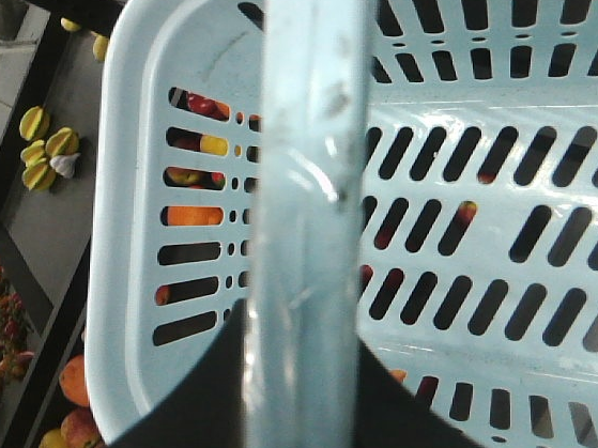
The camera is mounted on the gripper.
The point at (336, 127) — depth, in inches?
2.9in.

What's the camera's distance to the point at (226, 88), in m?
0.250m.

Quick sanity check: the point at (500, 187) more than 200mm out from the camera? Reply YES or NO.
YES.

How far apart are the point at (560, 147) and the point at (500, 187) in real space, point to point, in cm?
3.5cm.

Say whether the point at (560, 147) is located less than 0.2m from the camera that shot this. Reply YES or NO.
NO.

